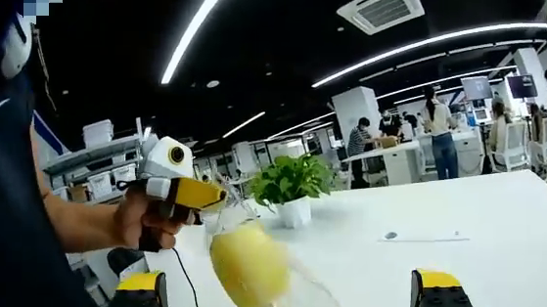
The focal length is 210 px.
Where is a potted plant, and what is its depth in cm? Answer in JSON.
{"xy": [286, 185], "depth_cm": 79.1}
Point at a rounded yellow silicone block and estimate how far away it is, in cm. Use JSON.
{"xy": [250, 261], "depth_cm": 14.0}
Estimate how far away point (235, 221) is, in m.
0.16
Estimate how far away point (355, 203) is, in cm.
97.1
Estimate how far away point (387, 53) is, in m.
2.98
